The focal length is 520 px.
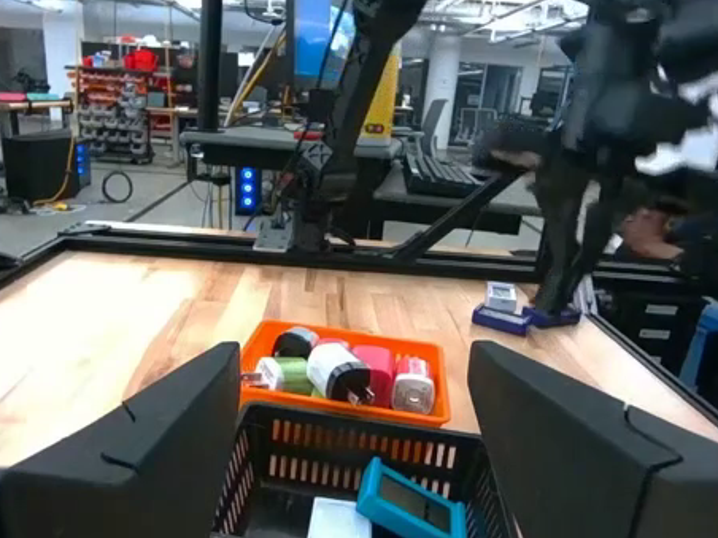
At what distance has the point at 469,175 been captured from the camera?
46.28 inches

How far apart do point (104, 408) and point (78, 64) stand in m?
4.464

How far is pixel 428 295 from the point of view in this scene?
690 millimetres

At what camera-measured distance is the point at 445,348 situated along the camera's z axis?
0.552 metres

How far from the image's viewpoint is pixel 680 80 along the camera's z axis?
404 mm

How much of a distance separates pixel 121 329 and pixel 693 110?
20.35 inches

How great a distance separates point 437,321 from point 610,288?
32.8 cm

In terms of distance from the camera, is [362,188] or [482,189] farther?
[362,188]

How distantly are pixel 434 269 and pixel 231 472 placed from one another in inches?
21.13

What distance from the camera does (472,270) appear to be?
2.561 feet

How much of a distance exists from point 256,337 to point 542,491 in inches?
13.77

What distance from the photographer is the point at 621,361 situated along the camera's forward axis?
0.571 meters

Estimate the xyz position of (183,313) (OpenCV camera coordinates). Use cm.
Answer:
(-19.8, 5.0, 56.3)

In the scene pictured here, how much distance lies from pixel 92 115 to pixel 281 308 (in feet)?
13.931

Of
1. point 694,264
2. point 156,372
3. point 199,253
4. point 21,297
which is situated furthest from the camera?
point 694,264

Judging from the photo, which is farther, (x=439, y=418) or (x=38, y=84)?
(x=38, y=84)

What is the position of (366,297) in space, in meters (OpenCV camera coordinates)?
(0.007, 0.037, 0.661)

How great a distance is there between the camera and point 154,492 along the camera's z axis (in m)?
0.061

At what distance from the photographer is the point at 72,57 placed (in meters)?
3.982

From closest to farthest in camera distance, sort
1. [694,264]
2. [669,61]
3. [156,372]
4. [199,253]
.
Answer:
[669,61], [156,372], [199,253], [694,264]

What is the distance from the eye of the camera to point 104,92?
13.189 ft

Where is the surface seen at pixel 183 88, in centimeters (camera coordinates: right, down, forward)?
(-144.5, -148.9, 410.2)

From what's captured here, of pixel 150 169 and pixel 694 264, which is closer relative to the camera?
pixel 694 264
